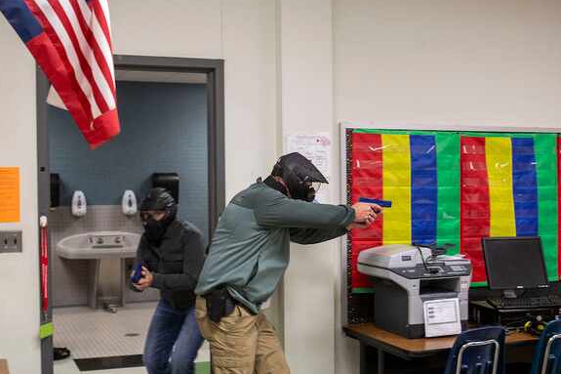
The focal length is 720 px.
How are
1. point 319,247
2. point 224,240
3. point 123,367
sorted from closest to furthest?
point 224,240 → point 319,247 → point 123,367

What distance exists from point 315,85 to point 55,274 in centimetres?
508

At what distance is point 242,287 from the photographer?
352 centimetres

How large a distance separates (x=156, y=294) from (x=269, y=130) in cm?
495

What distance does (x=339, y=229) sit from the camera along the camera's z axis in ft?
12.1

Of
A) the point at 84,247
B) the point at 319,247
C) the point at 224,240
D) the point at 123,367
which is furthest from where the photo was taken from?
the point at 84,247

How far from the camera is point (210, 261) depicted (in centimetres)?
358

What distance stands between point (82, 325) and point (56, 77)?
5.79 meters

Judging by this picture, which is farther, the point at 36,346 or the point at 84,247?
the point at 84,247

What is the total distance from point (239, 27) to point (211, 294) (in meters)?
1.61

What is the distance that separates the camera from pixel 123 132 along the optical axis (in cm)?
849

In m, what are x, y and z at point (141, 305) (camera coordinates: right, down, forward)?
(-1.67, 1.42, 8.52)

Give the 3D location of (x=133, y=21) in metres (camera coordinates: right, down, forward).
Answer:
(-0.82, -0.91, 3.95)

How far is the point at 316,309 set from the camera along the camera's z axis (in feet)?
13.9

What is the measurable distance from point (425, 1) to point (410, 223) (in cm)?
142

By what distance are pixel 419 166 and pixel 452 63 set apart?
28.5 inches

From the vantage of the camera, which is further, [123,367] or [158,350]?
[123,367]

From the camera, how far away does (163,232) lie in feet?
13.8

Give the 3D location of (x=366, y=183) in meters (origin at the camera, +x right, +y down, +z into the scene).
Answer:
(0.53, -0.02, 4.46)

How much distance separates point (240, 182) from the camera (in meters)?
4.18

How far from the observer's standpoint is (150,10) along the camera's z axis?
3990mm

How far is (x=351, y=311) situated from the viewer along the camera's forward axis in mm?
4382

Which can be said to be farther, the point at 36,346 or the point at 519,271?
the point at 519,271
